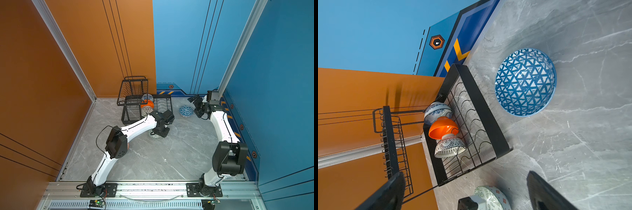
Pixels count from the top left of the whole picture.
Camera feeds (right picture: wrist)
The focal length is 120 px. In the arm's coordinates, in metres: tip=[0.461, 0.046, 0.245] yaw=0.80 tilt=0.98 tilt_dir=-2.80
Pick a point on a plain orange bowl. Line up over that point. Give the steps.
Plain orange bowl: at (443, 127)
Spot straight below the gripper: (562, 128)
Offset right in the image ≈ -0.354 m
Offset up in the image ≈ -0.057 m
Image right, in the arm's axes = (cos(yaw), sin(yaw)) = (cos(0.80), sin(0.80)) = (0.697, 0.717)
Image up, in the arm's axes = (-sin(yaw), cos(yaw)) = (-0.717, 0.697)
Move = offset right × image right + offset up × image up = -0.354 × (0.697, 0.717) + (-0.057) × (-0.717, 0.697) = (-0.206, -0.294) m
Target = tip + move = (0.461, 0.046) + (-0.206, -0.294) = (0.255, -0.248) m
Length of the move = √((-0.206)² + (-0.294)²) = 0.359 m
Already lined up (within 0.02 m)? 0.359 ≥ 0.02, so no
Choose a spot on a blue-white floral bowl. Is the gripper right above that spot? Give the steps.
Blue-white floral bowl: at (437, 112)
Spot straight below the gripper: (562, 128)
Offset right in the image ≈ -0.356 m
Offset up in the image ≈ -0.001 m
Image right, in the arm's axes = (cos(yaw), sin(yaw)) = (cos(0.80), sin(0.80)) = (0.697, 0.717)
Image up, in the arm's axes = (-sin(yaw), cos(yaw)) = (-0.717, 0.697)
Move = offset right × image right + offset up × image up = -0.356 × (0.697, 0.717) + (-0.001) × (-0.717, 0.697) = (-0.247, -0.256) m
Target = tip + move = (0.461, 0.046) + (-0.247, -0.256) = (0.214, -0.210) m
Length of the move = √((-0.247)² + (-0.256)²) = 0.356 m
Lined up (within 0.02 m)? 0.356 ≥ 0.02, so no
